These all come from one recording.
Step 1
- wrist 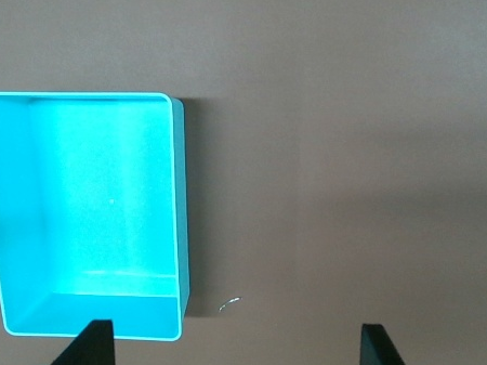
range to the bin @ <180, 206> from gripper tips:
16 inches
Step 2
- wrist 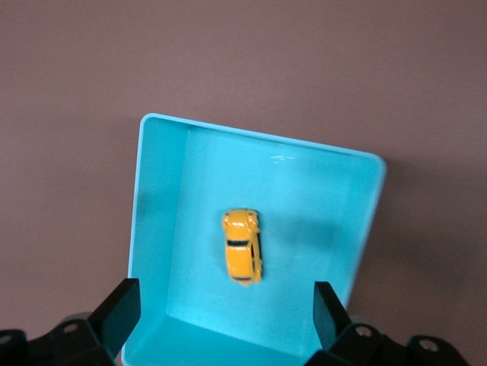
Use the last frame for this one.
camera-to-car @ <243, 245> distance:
15 inches
